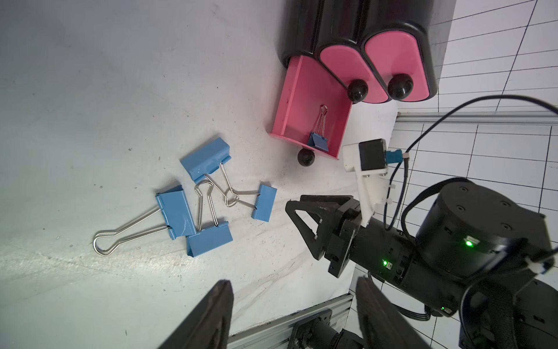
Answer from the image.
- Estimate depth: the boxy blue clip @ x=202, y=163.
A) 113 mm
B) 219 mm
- B)
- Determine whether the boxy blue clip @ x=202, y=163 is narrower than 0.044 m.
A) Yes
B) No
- A)
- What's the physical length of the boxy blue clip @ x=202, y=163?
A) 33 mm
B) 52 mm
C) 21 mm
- B)
